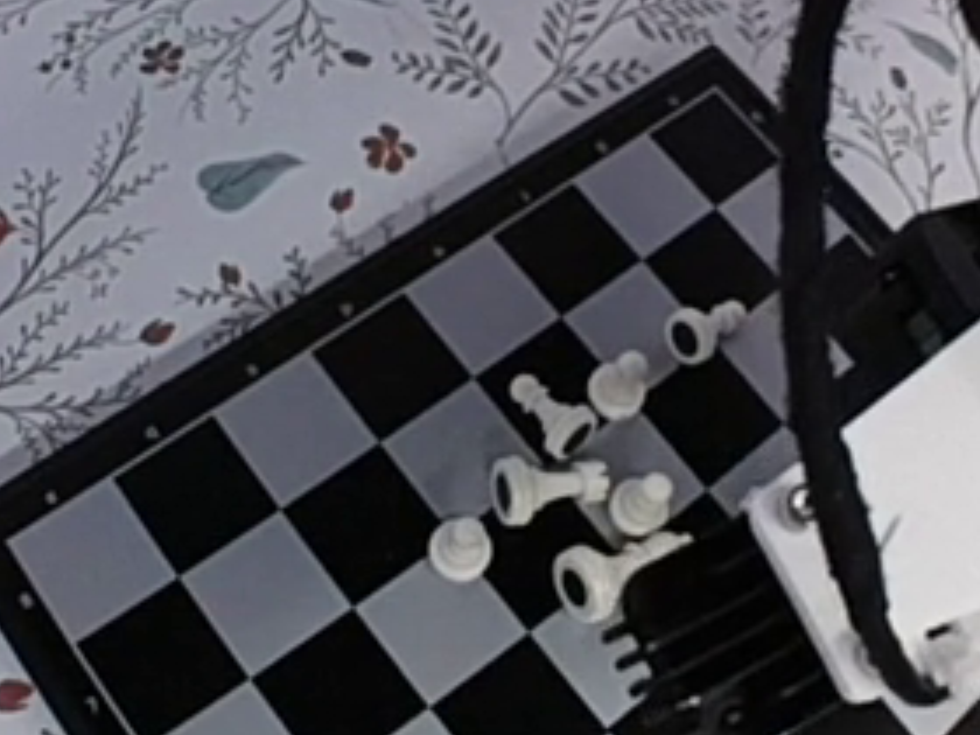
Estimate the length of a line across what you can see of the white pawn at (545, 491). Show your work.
Physical size ≈ 3.0 cm
Edges: (491, 491), (607, 491)
Size in pixels = 607 - 491 = 116 px
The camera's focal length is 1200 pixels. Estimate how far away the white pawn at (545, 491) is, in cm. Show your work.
Distance = focal length × physical size / size in pixels = 1200 × 3.0 / 116 = 31.0 cm
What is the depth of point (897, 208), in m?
0.382
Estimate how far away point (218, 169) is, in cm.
36.5
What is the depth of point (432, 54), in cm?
39.3
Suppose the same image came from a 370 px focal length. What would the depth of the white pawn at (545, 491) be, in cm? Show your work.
Distance = focal length × physical size / size in pixels = 370 × 3.0 / 116 = 9.6 cm
